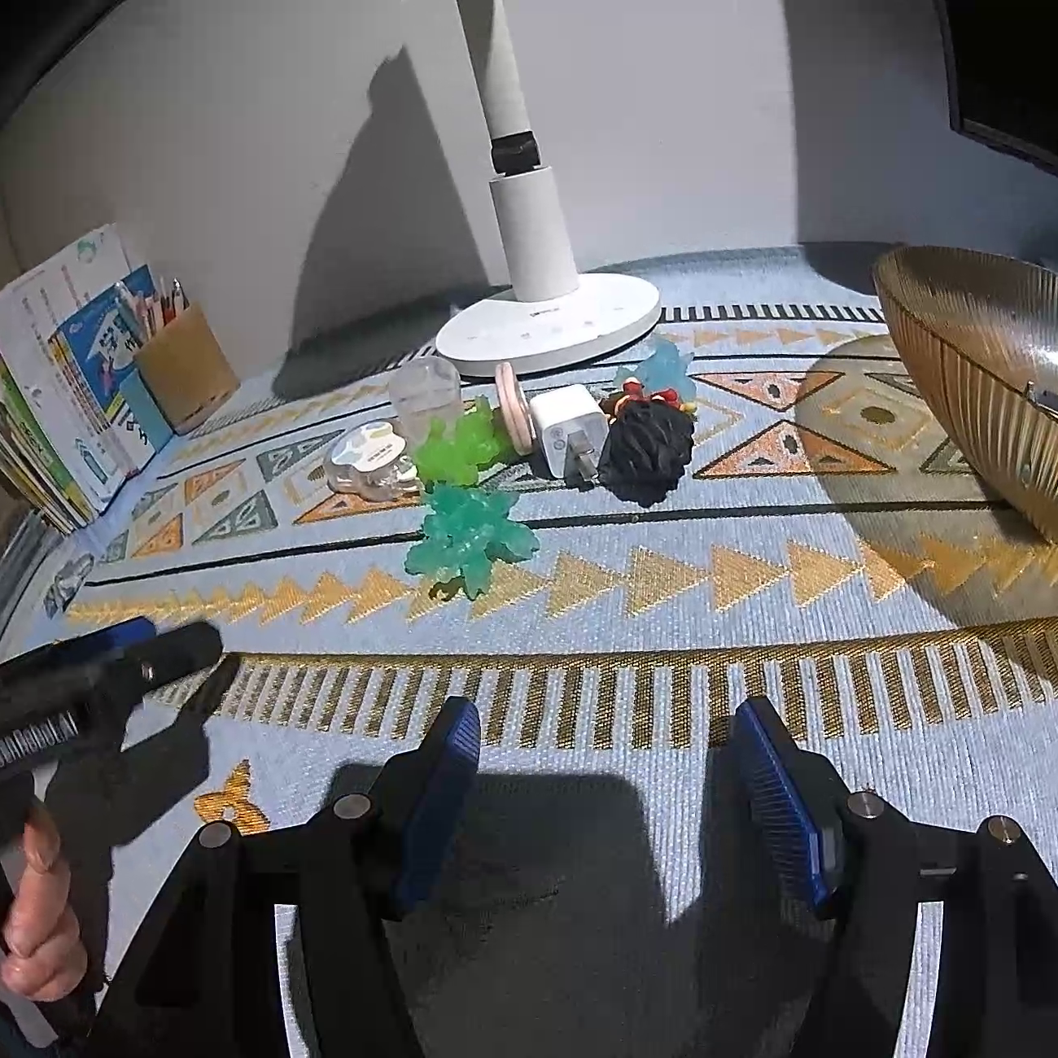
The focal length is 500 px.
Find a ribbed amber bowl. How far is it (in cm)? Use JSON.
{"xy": [979, 325], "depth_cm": 20.7}
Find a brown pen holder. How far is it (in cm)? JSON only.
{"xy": [197, 380], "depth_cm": 37.9}
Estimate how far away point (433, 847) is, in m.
0.07
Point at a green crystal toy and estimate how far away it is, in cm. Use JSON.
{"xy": [468, 531], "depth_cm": 17.6}
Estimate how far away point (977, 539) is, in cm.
15.2
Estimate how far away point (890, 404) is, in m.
0.21
